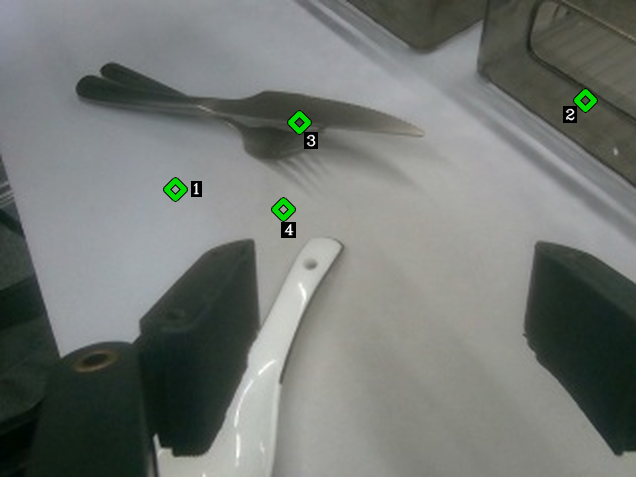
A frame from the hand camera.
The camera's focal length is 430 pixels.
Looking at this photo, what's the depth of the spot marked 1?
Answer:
23.6 cm.
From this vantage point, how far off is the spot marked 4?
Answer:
21.8 cm, roughly.
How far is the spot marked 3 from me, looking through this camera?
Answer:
Somewhere near 22.2 cm.
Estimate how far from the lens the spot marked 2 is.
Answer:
It's 18.6 cm away.
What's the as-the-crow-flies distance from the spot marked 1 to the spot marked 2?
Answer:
My estimate is 20.6 cm.
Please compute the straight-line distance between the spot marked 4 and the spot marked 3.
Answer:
It comes to 4.6 cm.
